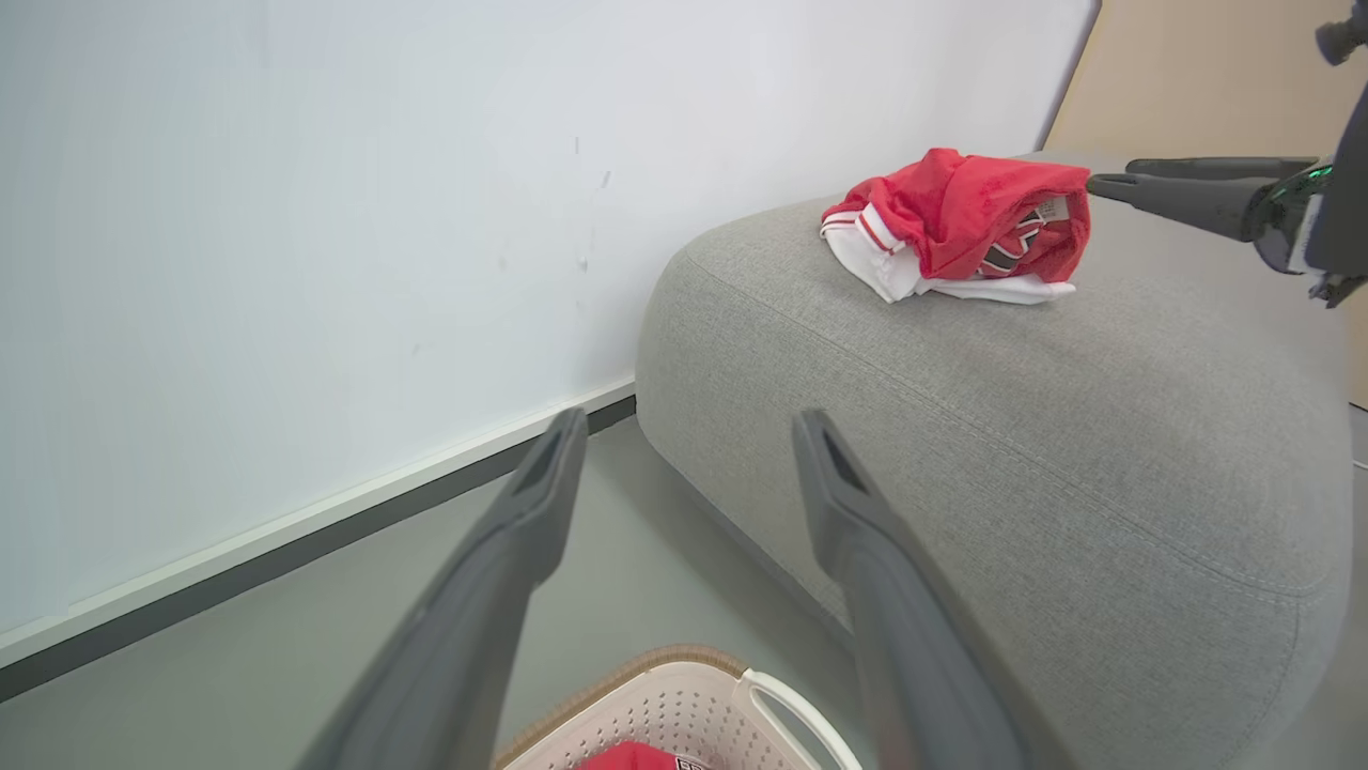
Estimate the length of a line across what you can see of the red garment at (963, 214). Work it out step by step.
Actual span ≈ 18.9 cm
Edge pixels: (835, 206), (1089, 223)
Span in pixels = √((1089 - 835)² + (223 - 206)²) = 255 px
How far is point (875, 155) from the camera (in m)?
0.85
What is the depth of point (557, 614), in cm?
53.3
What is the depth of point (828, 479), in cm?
9.5
